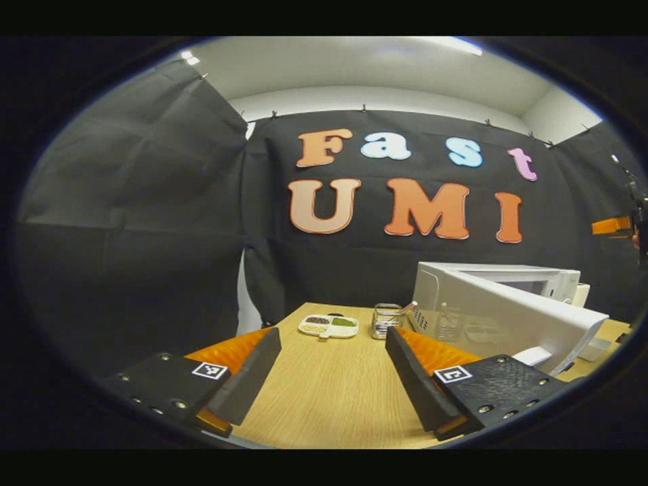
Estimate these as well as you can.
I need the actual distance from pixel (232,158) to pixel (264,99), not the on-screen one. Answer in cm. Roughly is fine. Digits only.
80
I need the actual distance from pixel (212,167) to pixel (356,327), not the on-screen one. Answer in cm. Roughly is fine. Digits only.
91
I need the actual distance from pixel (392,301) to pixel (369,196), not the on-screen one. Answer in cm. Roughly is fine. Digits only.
52
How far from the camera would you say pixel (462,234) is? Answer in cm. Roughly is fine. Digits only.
79
